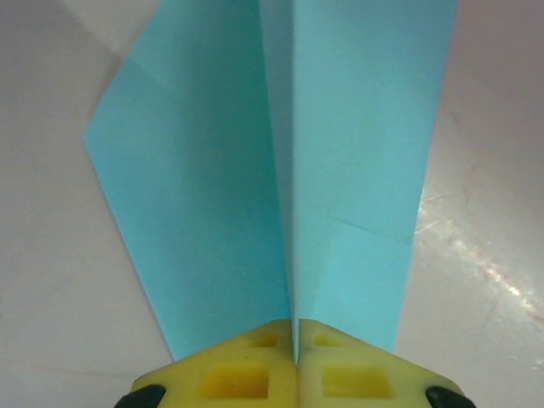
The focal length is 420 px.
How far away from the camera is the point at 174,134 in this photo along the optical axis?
0.125 meters

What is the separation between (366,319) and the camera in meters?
0.110

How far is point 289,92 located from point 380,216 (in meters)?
0.048

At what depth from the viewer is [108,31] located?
137 millimetres

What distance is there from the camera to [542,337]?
0.364 ft

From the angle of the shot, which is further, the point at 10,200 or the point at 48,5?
the point at 48,5

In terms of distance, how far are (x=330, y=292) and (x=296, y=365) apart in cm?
4.2

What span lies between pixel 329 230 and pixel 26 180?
0.085 m

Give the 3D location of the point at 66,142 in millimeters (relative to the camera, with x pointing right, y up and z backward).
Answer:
(-59, 18, -122)

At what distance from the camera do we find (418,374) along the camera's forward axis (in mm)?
68

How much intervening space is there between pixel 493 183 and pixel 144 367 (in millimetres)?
111

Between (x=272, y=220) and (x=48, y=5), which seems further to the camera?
(x=48, y=5)

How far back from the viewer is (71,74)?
130 millimetres

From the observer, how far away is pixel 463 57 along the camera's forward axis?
14.2 cm

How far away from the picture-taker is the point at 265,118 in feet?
0.420

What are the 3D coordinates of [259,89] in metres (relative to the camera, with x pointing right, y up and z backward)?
(-0.004, 0.036, -0.132)

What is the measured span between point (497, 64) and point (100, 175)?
0.135 metres

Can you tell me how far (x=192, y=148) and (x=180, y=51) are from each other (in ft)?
0.116

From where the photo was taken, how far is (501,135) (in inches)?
5.20

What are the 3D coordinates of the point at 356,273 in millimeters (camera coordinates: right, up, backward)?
(23, -19, -114)

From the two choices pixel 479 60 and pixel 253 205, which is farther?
pixel 479 60
